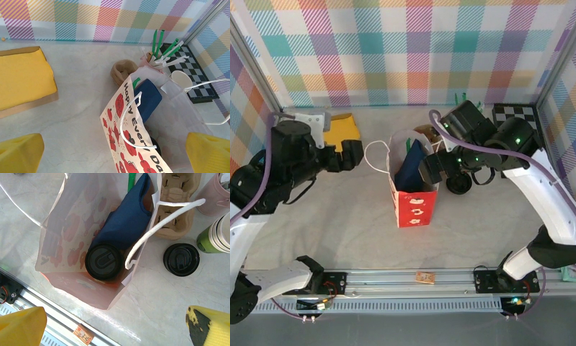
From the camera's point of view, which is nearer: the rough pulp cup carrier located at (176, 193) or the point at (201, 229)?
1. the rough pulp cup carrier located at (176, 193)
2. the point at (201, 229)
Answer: 1
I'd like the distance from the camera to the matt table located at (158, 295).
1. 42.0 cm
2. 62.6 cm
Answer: 1
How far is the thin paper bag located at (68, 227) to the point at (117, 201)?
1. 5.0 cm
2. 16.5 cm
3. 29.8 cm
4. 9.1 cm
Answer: 2
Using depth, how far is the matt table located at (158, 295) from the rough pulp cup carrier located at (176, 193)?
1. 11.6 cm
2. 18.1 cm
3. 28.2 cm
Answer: 3
